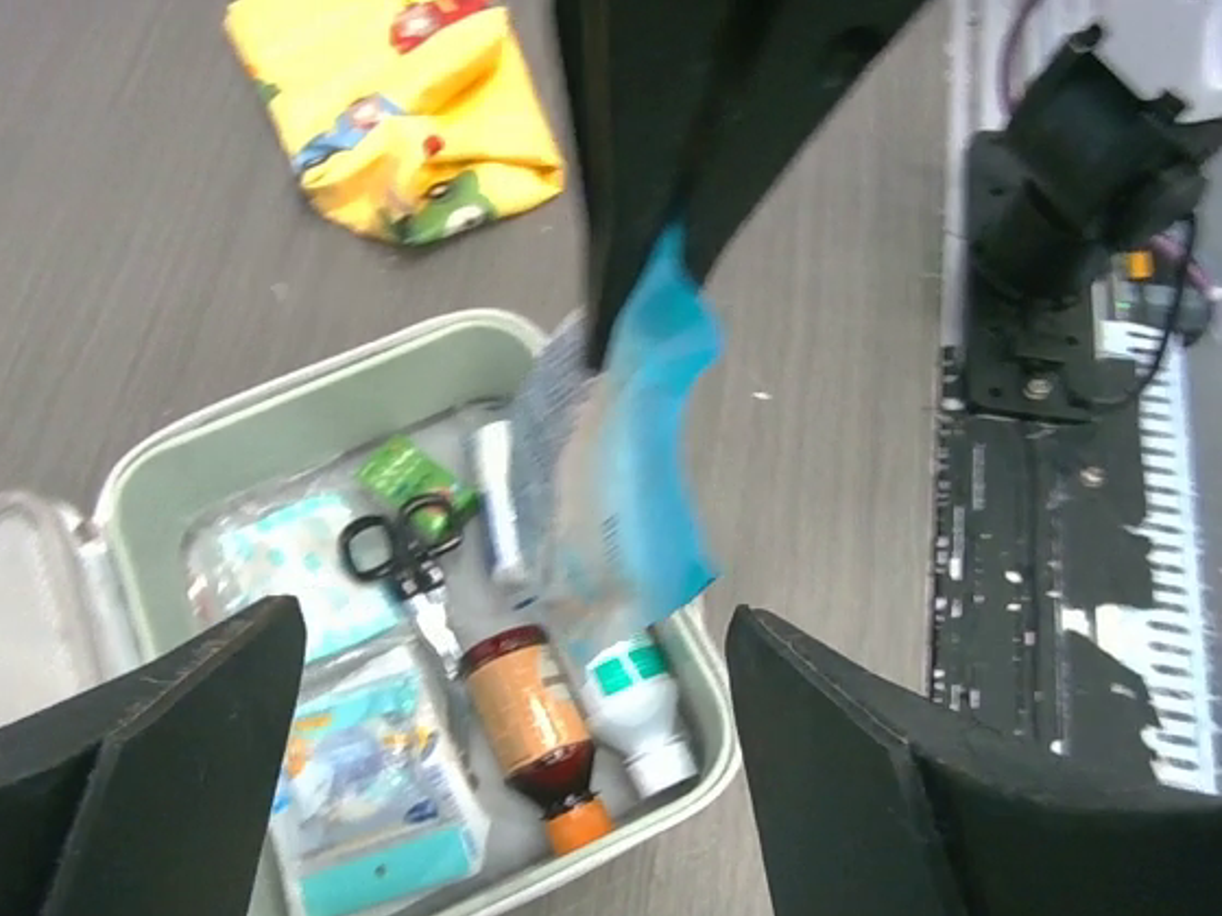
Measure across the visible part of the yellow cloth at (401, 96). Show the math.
True size ≈ 17.1 cm
Edge pixels: (279, 142), (520, 52)
Size in the image = √((520 − 279)² + (142 − 52)²) = 257 px
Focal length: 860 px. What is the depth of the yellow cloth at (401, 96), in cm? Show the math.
Distance from the camera = focal length × true size ÷ size in the image = 860 × 17.1 ÷ 257 = 57.2 cm
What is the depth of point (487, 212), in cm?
52.5
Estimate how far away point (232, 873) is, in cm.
11.4
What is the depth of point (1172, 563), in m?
0.43
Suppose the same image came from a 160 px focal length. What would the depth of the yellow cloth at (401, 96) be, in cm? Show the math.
Distance from the camera = focal length × true size ÷ size in the image = 160 × 17.1 ÷ 257 = 10.6 cm
